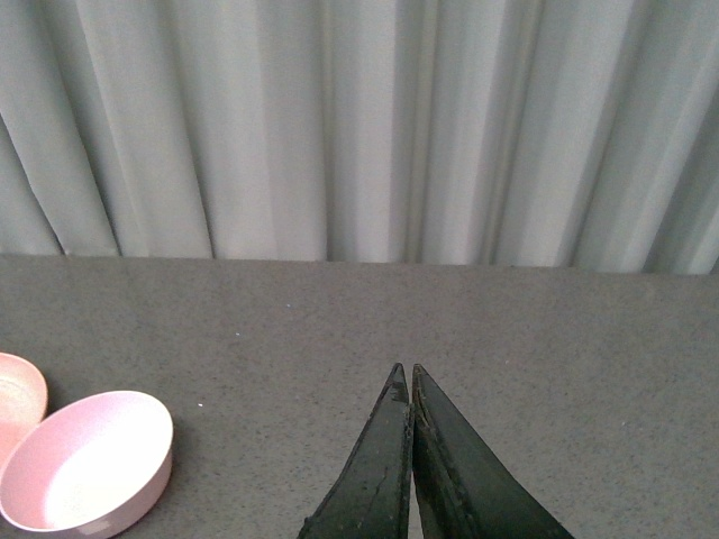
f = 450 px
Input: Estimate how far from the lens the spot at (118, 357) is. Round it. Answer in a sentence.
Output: Seen from the camera, the spot at (118, 357) lies at a depth of 50 cm.
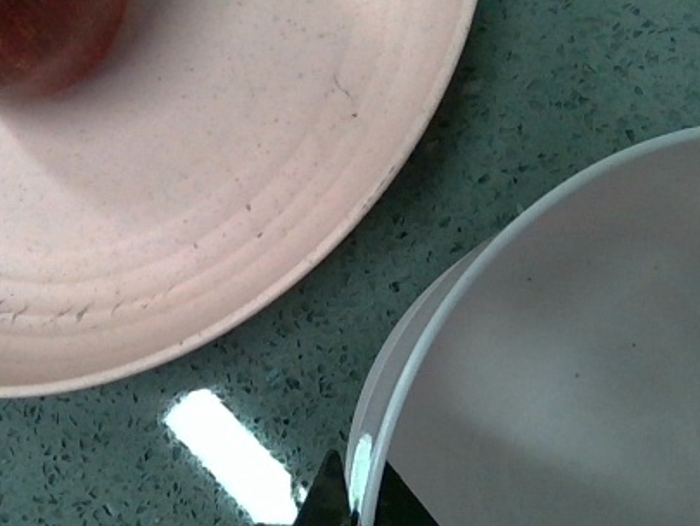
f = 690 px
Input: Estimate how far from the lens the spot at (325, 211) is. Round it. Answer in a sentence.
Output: Seen from the camera, the spot at (325, 211) lies at a depth of 16 cm.
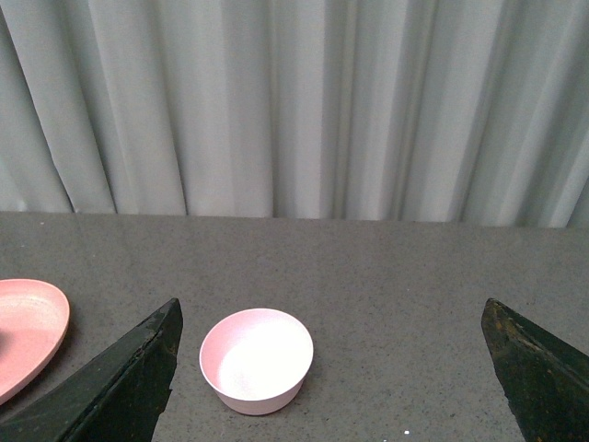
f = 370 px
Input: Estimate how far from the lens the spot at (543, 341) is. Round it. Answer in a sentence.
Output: Seen from the camera, the spot at (543, 341) lies at a depth of 8 cm.
